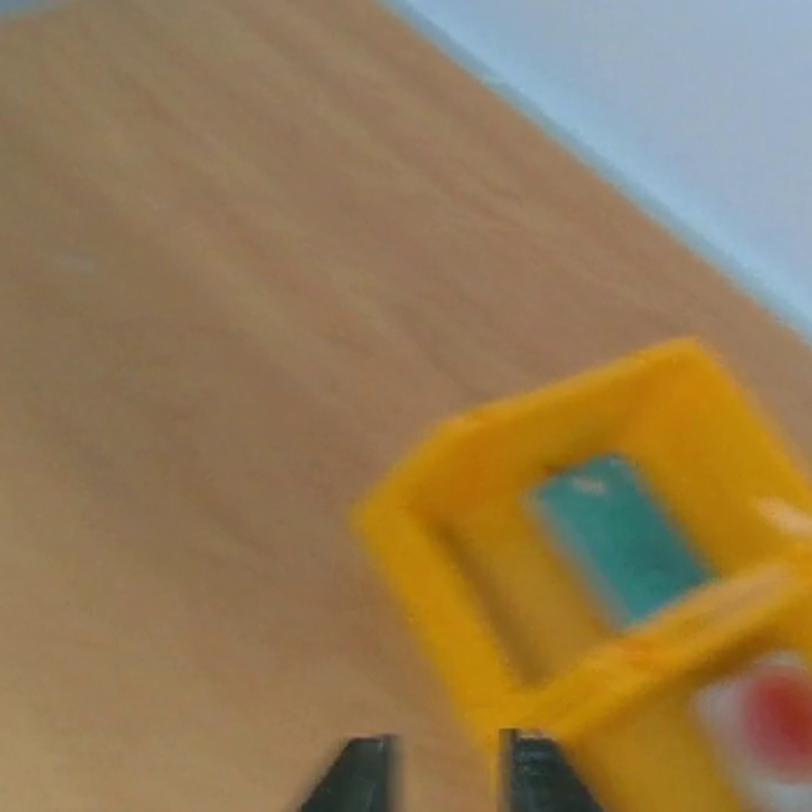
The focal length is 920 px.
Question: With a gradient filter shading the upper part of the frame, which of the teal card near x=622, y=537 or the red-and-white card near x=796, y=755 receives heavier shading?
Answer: The teal card.

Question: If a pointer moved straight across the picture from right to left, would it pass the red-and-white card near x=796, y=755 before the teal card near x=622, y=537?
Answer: Yes.

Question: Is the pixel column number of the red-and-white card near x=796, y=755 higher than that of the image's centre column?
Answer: Yes.

